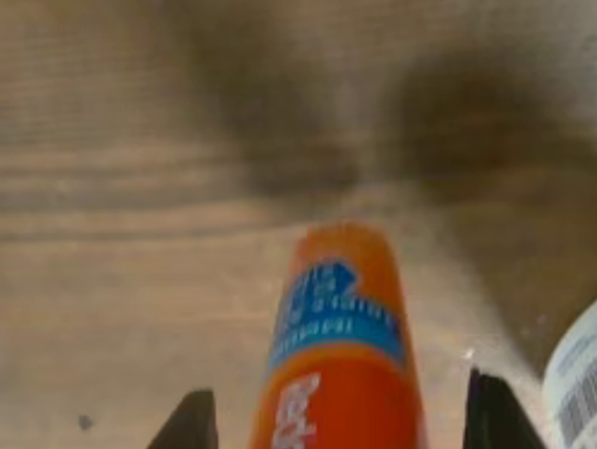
Camera-to-point (x=207, y=116) range?
=> about 0.202 m
Which is the more distant of point (x=61, y=356) and point (x=70, y=6)?
=> point (x=61, y=356)
Tell me whether point (x=571, y=150) is closer to the camera than point (x=233, y=291).
=> yes
